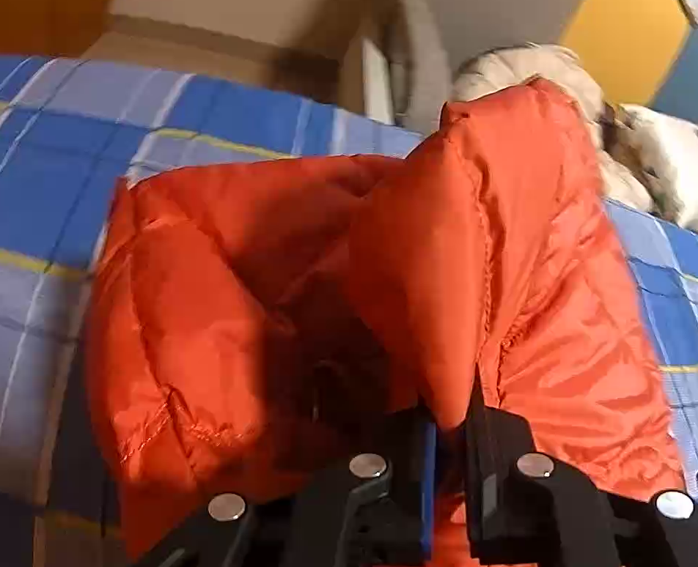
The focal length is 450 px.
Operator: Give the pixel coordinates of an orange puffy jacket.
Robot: (368, 291)
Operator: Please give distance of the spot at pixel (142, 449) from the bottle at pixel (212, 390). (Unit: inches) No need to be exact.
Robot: not visible
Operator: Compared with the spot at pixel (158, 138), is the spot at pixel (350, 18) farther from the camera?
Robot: yes
